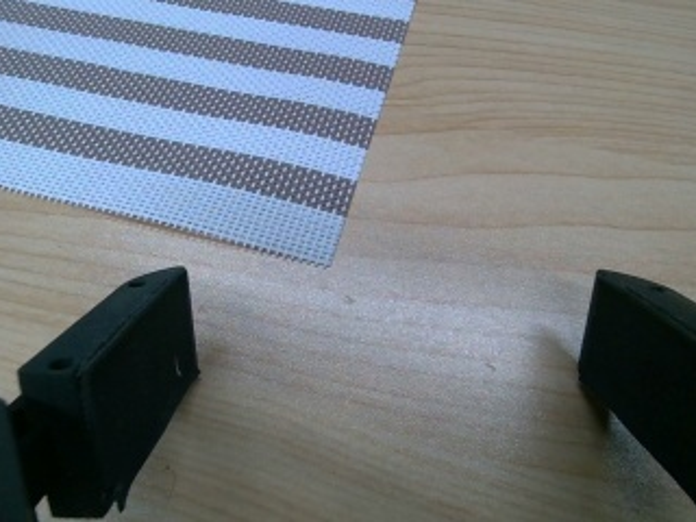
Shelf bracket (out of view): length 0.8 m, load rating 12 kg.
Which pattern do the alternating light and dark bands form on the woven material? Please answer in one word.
Stripes
Checking: how far is point 90,179 from my camera right now? [mm]
Estimated at 123 mm.
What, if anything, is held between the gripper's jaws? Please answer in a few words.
Nothing; the gripper is empty.
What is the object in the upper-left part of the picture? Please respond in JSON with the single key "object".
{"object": "woven placemat"}
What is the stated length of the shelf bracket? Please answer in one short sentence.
The stated length of the shelf bracket is 0.8 m.
Depth of the table seen at 560,131 from the viewer? [mm]
It's 133 mm away.
What's the straight distance from point 90,179 over to the table seen at 560,131? [mm]
128 mm or so.
